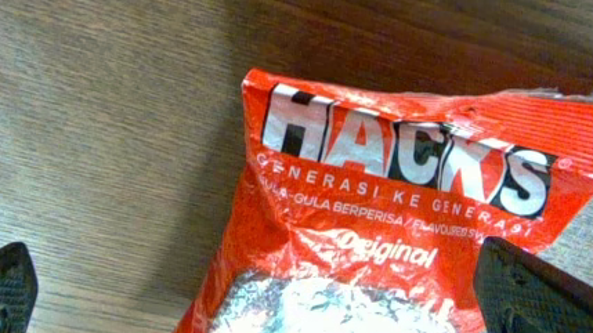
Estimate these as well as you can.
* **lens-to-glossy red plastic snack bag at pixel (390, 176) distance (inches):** 5
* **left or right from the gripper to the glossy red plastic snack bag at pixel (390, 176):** right
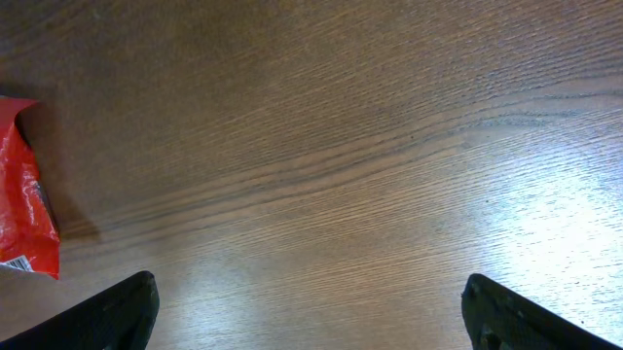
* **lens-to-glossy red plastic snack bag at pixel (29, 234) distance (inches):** 11
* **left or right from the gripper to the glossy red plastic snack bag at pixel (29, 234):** left
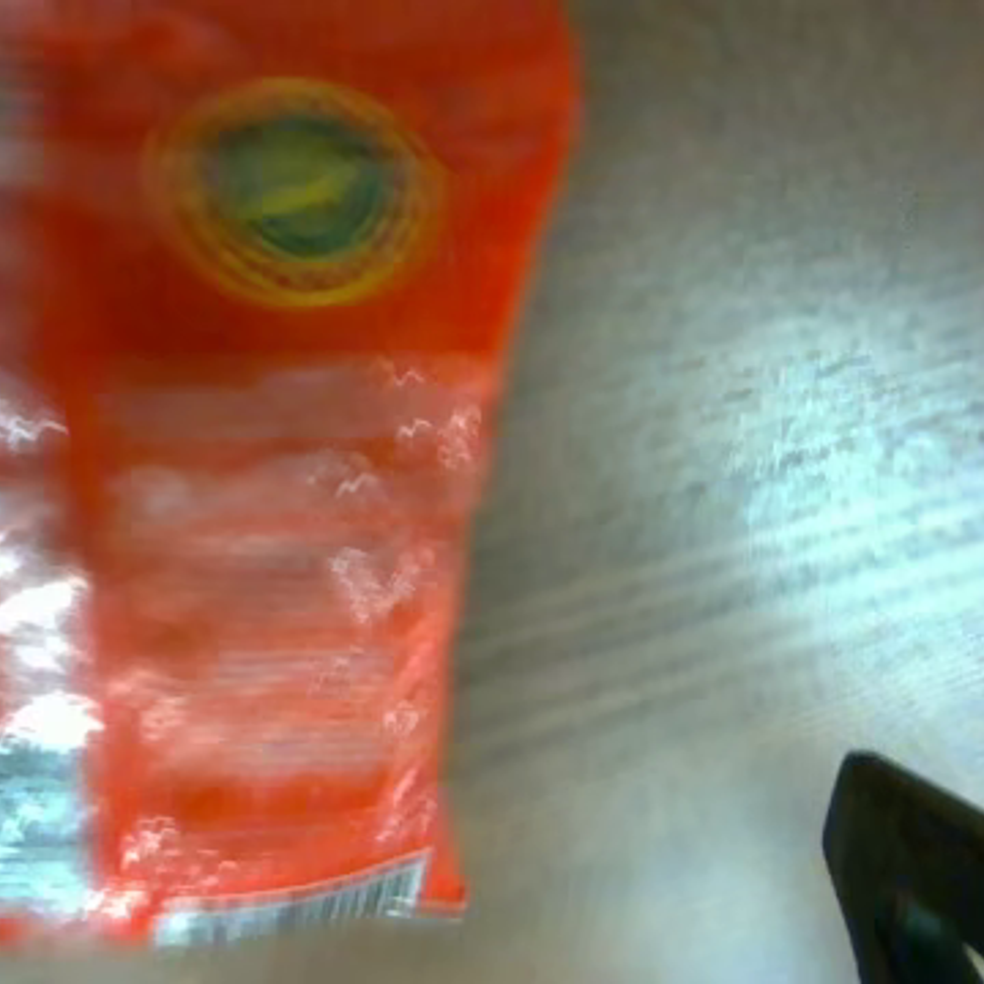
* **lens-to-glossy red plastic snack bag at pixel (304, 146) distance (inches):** 4
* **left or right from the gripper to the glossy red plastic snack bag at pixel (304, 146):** left
